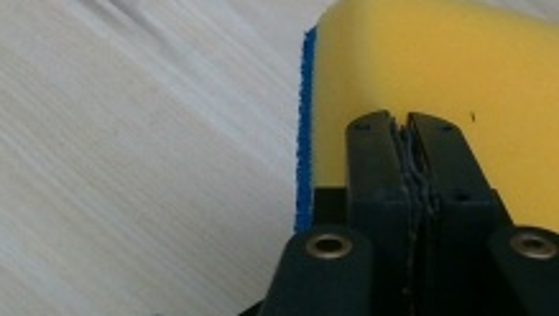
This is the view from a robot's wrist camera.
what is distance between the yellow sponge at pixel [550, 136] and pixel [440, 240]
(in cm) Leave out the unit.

7.9

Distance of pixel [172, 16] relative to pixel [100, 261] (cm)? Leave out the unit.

10.1

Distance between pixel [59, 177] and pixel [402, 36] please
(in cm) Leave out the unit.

13.4

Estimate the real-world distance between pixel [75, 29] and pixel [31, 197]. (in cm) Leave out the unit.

6.8

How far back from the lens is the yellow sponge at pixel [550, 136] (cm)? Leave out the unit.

13.6

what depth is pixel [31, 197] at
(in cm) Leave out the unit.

20.1

